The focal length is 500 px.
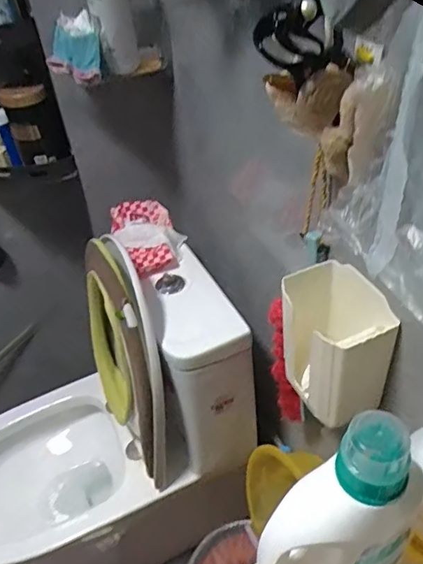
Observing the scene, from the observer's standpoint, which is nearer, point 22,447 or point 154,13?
point 154,13

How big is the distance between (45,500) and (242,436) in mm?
538

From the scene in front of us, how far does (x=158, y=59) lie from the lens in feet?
3.189

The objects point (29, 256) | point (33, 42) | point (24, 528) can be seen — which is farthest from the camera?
point (29, 256)

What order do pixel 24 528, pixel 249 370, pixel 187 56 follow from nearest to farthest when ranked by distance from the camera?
pixel 249 370 → pixel 187 56 → pixel 24 528

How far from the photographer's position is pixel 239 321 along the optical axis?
0.836 m

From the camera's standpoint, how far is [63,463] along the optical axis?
1206 millimetres

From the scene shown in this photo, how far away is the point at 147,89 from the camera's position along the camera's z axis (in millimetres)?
1031

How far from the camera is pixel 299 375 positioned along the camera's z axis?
0.650 metres

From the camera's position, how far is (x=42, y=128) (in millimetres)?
1045

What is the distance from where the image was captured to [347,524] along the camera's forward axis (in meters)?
0.380

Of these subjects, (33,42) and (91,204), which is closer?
(33,42)

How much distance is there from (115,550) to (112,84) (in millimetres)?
976

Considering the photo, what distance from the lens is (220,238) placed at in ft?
3.583

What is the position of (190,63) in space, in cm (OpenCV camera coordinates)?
(-4.0, -42.2, 97.3)

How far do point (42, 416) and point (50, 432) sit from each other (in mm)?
41

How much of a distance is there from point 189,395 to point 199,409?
48 mm

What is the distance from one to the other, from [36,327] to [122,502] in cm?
68.5

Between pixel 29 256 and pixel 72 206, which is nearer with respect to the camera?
pixel 72 206

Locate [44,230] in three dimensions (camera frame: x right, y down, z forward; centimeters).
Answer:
(-44.3, -13.8, 136.6)

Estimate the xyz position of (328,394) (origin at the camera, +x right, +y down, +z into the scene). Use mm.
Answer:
(139, 133, 584)

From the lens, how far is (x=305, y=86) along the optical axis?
1.391 ft

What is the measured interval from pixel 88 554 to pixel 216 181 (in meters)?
0.819
